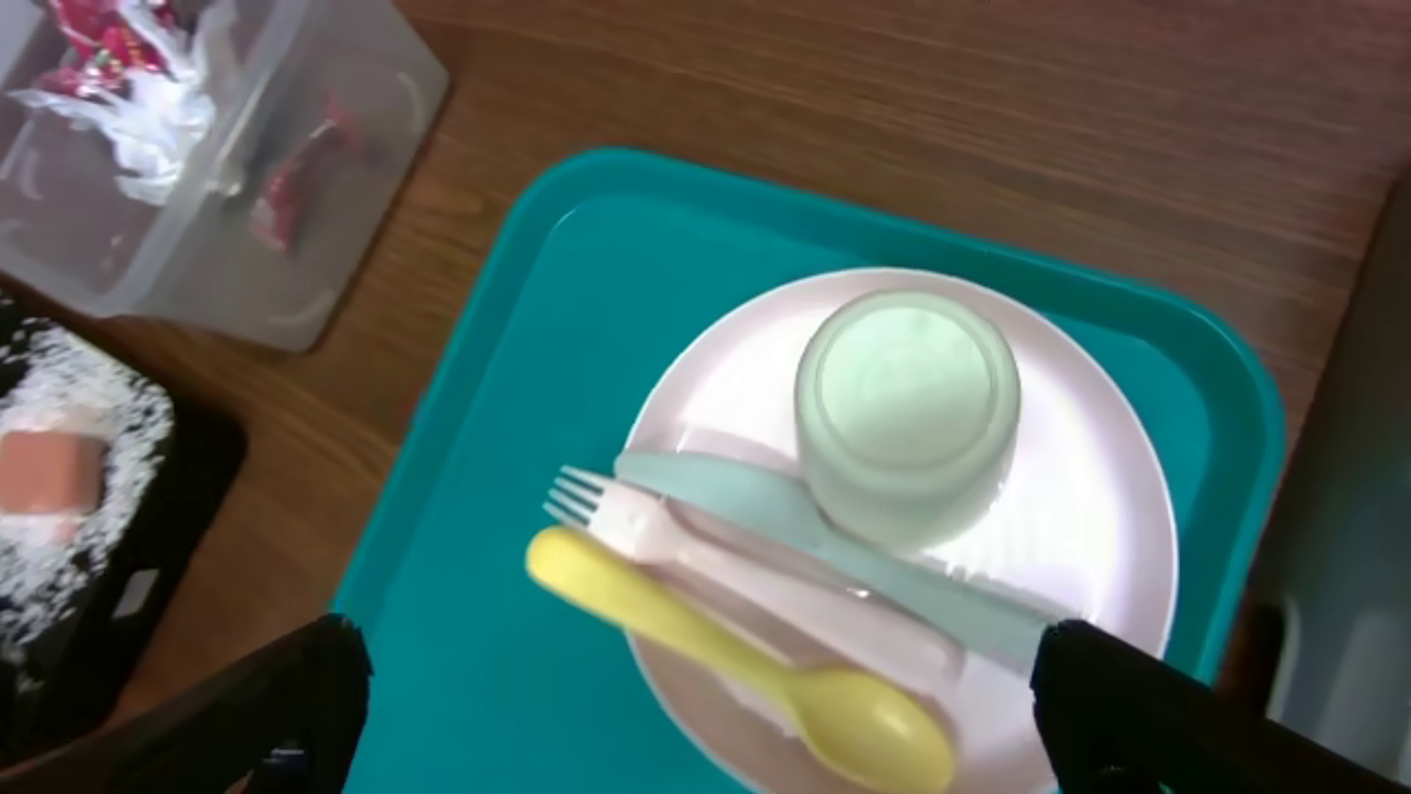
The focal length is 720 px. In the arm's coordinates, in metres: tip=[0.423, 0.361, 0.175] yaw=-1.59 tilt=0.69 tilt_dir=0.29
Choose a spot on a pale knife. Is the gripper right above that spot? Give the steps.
Pale knife: pixel (882, 572)
Going straight down, the gripper lands at: (817, 595)
Offset right in the image: about 0.023 m
Offset up in the image: about 0.007 m
Image right, in the arm's axes = (cos(yaw), sin(yaw)) = (cos(-1.59), sin(-1.59)) = (-0.019, -1.000)
Image up, in the arm's axes = (-sin(yaw), cos(yaw)) = (1.000, -0.019)
Move = offset right * image right + offset up * image up = 0.023 * (-0.019, -1.000) + 0.007 * (1.000, -0.019) = (0.007, -0.023) m
Target = tip + move = (0.423, 0.361) + (0.007, -0.023) = (0.430, 0.338) m
Distance to move = sqrt(0.007^2 + (-0.023)^2) = 0.024 m
Lined up (within 0.02 m)? 0.024 >= 0.02, so no
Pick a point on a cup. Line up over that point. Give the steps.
Cup: pixel (905, 415)
Going straight down, the gripper lands at: (817, 595)
Offset right in the image: about 0.031 m
Offset up in the image: about 0.050 m
Image right, in the arm's axes = (cos(yaw), sin(yaw)) = (cos(-1.59), sin(-1.59)) = (-0.019, -1.000)
Image up, in the arm's axes = (-sin(yaw), cos(yaw)) = (1.000, -0.019)
Move = offset right * image right + offset up * image up = 0.031 * (-0.019, -1.000) + 0.050 * (1.000, -0.019) = (0.049, -0.032) m
Target = tip + move = (0.423, 0.361) + (0.049, -0.032) = (0.472, 0.329) m
Distance to move = sqrt(0.049^2 + (-0.032)^2) = 0.059 m
Lined up already (within 0.02 m)? 0.059 >= 0.02, so no
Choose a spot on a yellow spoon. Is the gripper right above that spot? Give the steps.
Yellow spoon: pixel (728, 664)
Going straight down, the gripper lands at: (817, 595)
Offset right in the image: about -0.030 m
Offset up in the image: about -0.024 m
Image right, in the arm's axes = (cos(yaw), sin(yaw)) = (cos(-1.59), sin(-1.59)) = (-0.019, -1.000)
Image up, in the arm's axes = (-sin(yaw), cos(yaw)) = (1.000, -0.019)
Move = offset right * image right + offset up * image up = -0.030 * (-0.019, -1.000) + (-0.024) * (1.000, -0.019) = (-0.023, 0.030) m
Target = tip + move = (0.423, 0.361) + (-0.023, 0.030) = (0.400, 0.391) m
Distance to move = sqrt((-0.023)^2 + 0.030^2) = 0.038 m
Lined up (within 0.02 m)? 0.038 >= 0.02, so no
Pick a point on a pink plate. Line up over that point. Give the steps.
Pink plate: pixel (1081, 561)
Going straight down, the gripper lands at: (817, 595)
Offset right in the image: about 0.087 m
Offset up in the image: about 0.012 m
Image right, in the arm's axes = (cos(yaw), sin(yaw)) = (cos(-1.59), sin(-1.59)) = (-0.019, -1.000)
Image up, in the arm's axes = (-sin(yaw), cos(yaw)) = (1.000, -0.019)
Move = offset right * image right + offset up * image up = 0.087 * (-0.019, -1.000) + 0.012 * (1.000, -0.019) = (0.010, -0.087) m
Target = tip + move = (0.423, 0.361) + (0.010, -0.087) = (0.433, 0.274) m
Distance to move = sqrt(0.010^2 + (-0.087)^2) = 0.088 m
Lined up already (within 0.02 m)? 0.088 >= 0.02, so no
